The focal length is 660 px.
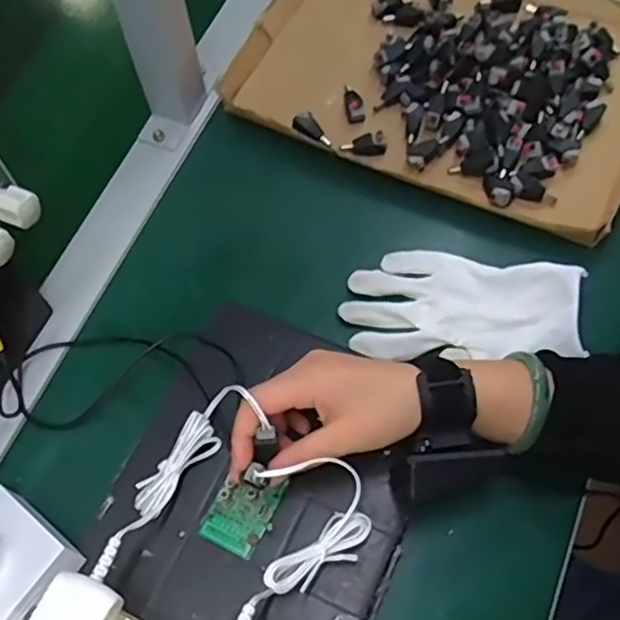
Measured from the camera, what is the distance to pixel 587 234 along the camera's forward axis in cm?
52.6

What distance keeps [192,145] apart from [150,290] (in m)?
0.141

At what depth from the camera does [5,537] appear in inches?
16.32

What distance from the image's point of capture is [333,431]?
40.0 cm

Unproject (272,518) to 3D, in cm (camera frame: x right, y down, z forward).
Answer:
(-2.5, 14.1, 43.7)

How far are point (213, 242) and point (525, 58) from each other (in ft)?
1.033

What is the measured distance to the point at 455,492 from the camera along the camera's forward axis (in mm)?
442

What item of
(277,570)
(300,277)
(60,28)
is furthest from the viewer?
(60,28)

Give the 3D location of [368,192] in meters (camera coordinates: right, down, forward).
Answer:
(0.050, -0.098, 0.570)

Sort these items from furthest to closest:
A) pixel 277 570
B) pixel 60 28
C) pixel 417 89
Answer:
pixel 60 28 → pixel 417 89 → pixel 277 570

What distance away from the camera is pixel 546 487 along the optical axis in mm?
445

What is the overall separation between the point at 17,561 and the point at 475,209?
0.430m

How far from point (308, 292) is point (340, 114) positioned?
17.7 cm

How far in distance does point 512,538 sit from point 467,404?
0.118 meters

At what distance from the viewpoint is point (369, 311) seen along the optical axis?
20.38 inches

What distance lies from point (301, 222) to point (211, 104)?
14.6cm

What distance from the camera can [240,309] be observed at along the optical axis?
499mm

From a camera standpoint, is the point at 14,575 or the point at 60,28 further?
the point at 60,28

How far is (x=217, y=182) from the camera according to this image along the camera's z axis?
23.28 inches

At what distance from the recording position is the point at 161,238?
57.2 cm

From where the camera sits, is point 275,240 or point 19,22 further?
point 19,22

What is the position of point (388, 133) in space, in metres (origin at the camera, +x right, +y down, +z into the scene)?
(0.068, -0.154, 0.594)

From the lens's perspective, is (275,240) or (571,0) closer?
(275,240)
